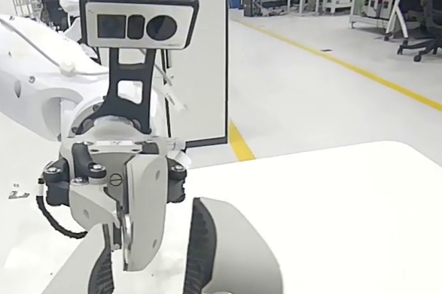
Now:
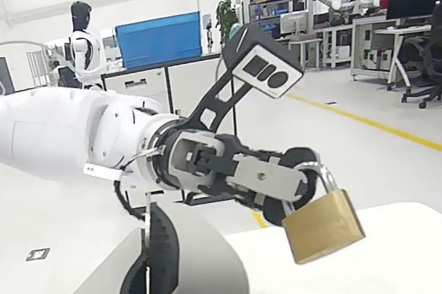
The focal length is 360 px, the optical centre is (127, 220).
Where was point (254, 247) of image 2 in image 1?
[234, 182]
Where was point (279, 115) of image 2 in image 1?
[273, 60]
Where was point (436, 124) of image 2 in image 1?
[428, 78]
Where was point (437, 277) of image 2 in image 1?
[412, 209]
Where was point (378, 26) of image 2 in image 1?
out of view
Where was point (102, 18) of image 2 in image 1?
out of view
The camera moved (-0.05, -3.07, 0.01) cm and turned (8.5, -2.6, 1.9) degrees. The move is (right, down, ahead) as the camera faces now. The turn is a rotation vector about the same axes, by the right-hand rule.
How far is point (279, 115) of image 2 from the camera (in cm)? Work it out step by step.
Same point in image 1: (273, 60)
Lens distortion: small
Corrected for the turn = (273, 60) rotated by (-8.5, 2.6, -1.9) degrees = (280, 113)
Shift in y = 113 − 115 = -2 px, too small to triangulate
Depth ≈ 395.9 cm
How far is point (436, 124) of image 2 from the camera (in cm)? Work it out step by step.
Same point in image 1: (428, 78)
Lens distortion: too large to triangulate
Depth ≈ 274.2 cm
